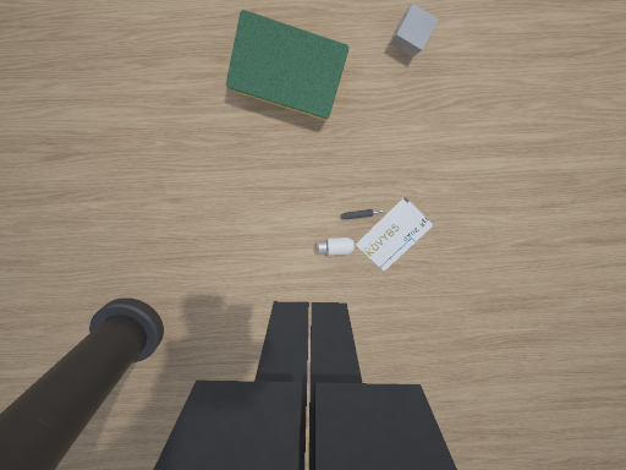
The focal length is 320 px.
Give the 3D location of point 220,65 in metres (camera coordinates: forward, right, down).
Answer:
(0.354, -0.101, -0.186)

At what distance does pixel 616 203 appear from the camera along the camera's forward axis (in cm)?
40.4

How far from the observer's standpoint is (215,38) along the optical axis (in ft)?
1.135

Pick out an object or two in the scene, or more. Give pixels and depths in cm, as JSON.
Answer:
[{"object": "card", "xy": [394, 234], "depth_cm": 41.1}, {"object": "block", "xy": [413, 31], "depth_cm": 32.0}, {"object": "sponge", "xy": [285, 65], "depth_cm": 32.3}, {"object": "plug", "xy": [360, 213], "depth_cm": 39.4}]

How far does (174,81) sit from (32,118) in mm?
169

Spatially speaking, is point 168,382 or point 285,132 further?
point 168,382

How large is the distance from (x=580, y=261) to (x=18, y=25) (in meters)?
0.717

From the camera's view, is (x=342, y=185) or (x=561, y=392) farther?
(x=561, y=392)

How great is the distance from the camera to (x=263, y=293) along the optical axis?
43.2 centimetres

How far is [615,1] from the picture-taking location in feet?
1.121

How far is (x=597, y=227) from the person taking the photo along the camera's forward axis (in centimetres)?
41.3

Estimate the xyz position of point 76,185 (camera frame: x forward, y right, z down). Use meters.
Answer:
(0.388, -0.285, -0.060)

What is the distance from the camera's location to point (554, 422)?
50.3 cm

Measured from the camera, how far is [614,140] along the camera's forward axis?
382mm

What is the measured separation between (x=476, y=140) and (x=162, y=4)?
0.376 m

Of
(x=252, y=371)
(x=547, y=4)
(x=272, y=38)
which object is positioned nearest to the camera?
(x=272, y=38)

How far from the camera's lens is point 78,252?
16.23 inches

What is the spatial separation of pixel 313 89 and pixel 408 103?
0.378 ft
